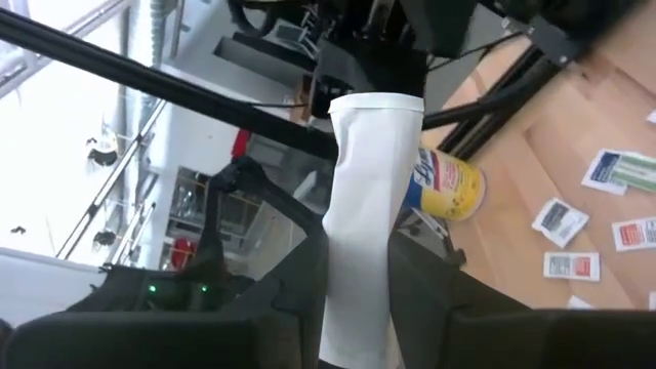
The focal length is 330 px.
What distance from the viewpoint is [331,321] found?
0.11m

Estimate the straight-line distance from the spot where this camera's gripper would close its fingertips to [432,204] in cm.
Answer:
46.1

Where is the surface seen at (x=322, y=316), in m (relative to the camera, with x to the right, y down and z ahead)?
(-0.001, 0.034, 0.086)

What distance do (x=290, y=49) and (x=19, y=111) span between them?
3.33m

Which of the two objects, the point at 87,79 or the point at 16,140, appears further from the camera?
the point at 87,79

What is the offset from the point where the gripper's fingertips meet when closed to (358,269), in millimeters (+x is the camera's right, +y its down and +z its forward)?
(0, 8, -4)

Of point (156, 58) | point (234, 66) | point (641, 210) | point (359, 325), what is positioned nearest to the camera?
point (359, 325)

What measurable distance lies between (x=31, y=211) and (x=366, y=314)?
4.59 m

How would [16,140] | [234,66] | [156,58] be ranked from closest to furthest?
[16,140], [156,58], [234,66]

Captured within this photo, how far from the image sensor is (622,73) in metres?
0.41

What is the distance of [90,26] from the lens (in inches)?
144.52

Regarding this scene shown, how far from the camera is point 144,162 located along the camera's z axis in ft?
15.01

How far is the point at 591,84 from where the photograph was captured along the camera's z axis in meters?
0.44

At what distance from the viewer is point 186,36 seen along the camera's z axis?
199.21 inches

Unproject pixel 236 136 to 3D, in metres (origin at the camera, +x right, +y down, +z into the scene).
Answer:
(-1.283, -0.710, 4.776)

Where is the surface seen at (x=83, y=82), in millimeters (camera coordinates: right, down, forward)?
(-2791, -1197, 3790)

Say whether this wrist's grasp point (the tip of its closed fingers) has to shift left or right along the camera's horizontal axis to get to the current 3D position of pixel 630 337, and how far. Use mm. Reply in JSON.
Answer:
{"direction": "right", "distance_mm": 22}

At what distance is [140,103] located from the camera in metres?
4.40

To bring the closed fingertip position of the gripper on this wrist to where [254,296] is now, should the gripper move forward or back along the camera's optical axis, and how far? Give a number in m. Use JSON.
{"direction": "back", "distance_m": 0.047}

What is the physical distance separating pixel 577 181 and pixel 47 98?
444.3cm

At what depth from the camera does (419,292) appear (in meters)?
0.07

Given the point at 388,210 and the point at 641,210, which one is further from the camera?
the point at 641,210

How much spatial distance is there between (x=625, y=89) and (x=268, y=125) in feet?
1.63

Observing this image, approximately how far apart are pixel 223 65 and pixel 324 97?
563.6cm

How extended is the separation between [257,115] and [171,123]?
14.859ft

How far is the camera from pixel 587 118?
429 mm

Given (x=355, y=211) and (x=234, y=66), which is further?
(x=234, y=66)
